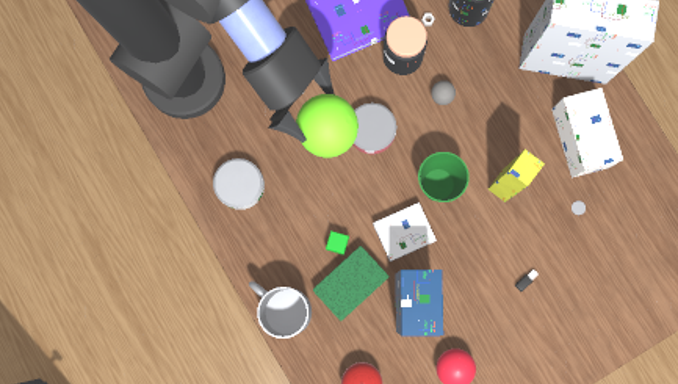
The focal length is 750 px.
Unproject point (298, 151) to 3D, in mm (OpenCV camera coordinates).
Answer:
(-71, -71, 1335)

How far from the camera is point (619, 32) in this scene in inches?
44.31

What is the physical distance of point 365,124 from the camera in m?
1.303

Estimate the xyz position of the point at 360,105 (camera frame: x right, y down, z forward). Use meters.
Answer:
(0.039, -0.148, 1.312)

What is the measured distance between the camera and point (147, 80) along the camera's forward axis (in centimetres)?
114.6

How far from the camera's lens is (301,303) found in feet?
4.235

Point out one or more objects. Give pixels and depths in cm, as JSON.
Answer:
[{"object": "box", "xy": [515, 176], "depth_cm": 113.6}, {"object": "ball", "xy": [456, 369], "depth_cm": 120.7}, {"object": "cup", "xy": [443, 176], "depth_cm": 131.8}]

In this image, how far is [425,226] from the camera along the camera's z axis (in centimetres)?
128.2

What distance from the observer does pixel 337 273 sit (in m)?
1.267

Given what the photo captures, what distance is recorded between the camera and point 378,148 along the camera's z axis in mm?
1297

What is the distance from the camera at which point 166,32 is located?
3.599 feet
